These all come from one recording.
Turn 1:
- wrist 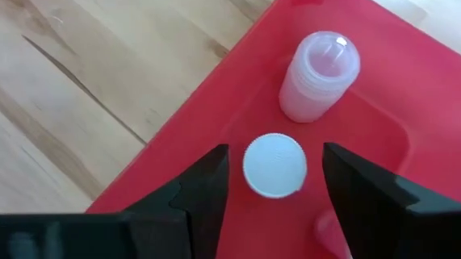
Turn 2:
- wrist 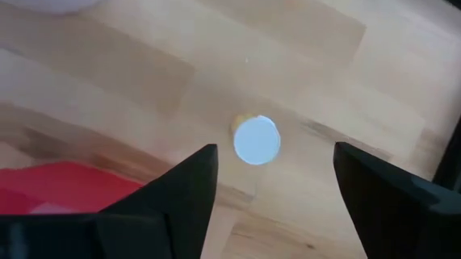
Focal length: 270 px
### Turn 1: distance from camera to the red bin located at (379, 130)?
6.8 in.

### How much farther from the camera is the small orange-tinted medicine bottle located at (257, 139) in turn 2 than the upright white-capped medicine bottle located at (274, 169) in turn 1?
1.7 in.

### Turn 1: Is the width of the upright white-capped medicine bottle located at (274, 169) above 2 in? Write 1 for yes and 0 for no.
0

